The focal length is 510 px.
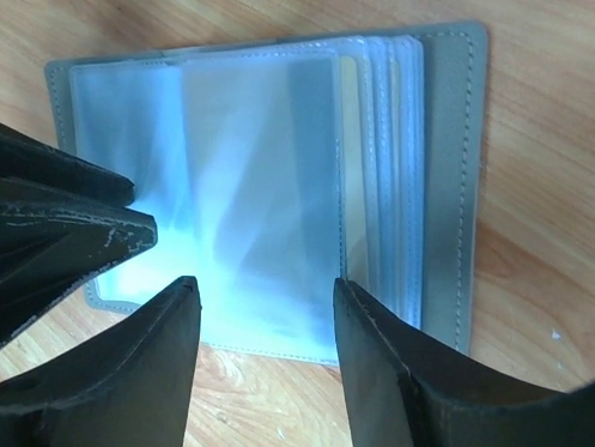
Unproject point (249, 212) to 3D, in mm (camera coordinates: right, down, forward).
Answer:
(-16, -3, 165)

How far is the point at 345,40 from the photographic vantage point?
143 mm

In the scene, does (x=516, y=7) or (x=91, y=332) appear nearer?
(x=516, y=7)

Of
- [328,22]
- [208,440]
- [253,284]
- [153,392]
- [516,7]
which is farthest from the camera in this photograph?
[208,440]

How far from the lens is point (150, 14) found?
0.18m

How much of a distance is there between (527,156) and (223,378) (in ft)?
0.45

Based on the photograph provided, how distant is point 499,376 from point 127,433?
57mm

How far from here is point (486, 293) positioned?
147mm

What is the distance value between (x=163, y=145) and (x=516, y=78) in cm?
11.4

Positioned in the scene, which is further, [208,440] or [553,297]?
[208,440]

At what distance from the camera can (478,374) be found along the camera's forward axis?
0.08 meters

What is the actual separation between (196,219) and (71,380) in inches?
4.28

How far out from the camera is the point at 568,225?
0.437ft

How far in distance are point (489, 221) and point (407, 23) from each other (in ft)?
0.19

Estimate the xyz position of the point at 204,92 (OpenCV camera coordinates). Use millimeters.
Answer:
(-30, -41, 162)

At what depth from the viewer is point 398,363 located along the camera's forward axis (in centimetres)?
8.5

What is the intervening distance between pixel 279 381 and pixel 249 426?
2.8 centimetres

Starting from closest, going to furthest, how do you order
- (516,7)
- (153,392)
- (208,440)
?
1. (153,392)
2. (516,7)
3. (208,440)

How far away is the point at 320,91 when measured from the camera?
144 millimetres

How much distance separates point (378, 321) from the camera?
0.345 ft

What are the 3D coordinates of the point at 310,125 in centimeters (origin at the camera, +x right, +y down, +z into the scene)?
(0.4, -2.8, 14.8)

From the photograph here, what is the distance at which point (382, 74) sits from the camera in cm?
13.8

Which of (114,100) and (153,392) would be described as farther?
(114,100)
